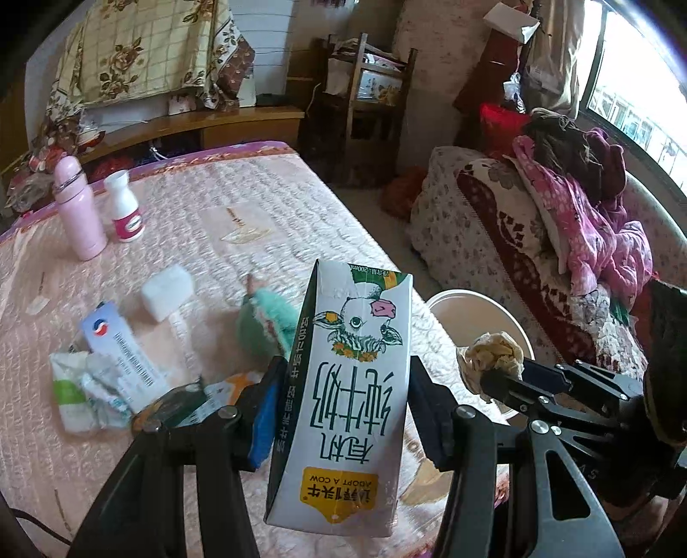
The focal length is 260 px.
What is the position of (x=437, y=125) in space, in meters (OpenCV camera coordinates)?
(0.579, -1.038, 1.300)

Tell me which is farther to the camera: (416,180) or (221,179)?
(416,180)

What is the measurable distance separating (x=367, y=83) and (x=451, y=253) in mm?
1001

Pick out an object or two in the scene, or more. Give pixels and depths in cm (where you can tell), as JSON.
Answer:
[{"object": "milk carton", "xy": [344, 386], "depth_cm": 9.4}, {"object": "pink flask", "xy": [80, 206]}, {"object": "white bottle", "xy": [125, 210], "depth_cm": 27.3}, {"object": "small box", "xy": [120, 344], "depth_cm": 17.7}]

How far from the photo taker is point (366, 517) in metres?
0.068

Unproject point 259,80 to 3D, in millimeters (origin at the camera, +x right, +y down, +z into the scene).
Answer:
(-498, -1278, 1129)

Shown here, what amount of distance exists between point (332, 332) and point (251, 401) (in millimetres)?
42

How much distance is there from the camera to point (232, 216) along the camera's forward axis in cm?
38.0

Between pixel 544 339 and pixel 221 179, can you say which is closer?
pixel 221 179

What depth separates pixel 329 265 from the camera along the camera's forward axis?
0.119 metres

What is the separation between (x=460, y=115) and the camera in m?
1.226

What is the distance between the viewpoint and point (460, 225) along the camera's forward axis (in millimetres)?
808

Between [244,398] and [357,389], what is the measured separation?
41mm

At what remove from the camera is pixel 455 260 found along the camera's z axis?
34.60 inches

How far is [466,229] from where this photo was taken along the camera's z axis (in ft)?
2.570

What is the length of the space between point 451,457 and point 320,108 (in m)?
1.717

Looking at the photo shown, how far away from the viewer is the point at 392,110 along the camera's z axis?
1.223 metres

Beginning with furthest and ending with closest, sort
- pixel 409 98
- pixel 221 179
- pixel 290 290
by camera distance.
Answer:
1. pixel 409 98
2. pixel 221 179
3. pixel 290 290
